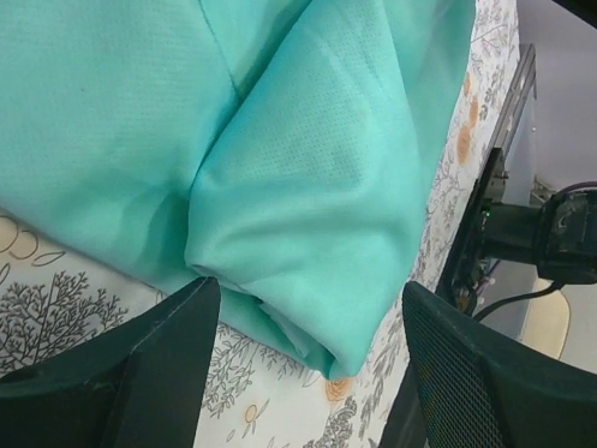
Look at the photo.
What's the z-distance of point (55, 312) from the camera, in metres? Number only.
0.14
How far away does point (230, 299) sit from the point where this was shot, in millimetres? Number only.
188
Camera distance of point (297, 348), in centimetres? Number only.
22
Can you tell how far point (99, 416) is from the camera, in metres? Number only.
0.07
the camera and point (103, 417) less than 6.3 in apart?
yes
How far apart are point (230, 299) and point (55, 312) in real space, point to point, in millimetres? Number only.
65
